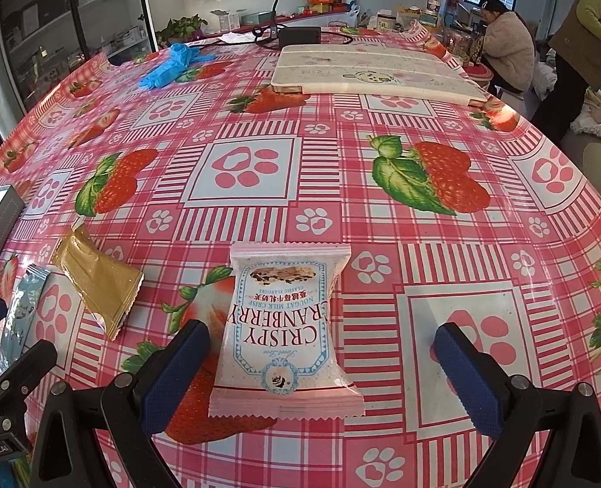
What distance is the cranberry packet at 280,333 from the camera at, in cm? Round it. Estimated at 9 cm.
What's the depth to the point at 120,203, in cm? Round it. 17 cm.
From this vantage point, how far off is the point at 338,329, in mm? 111 mm from the camera.
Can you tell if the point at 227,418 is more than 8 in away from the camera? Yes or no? no
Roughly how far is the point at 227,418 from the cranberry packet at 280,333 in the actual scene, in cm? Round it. Around 5 cm.
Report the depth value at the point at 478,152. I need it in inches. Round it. About 7 in from the camera.
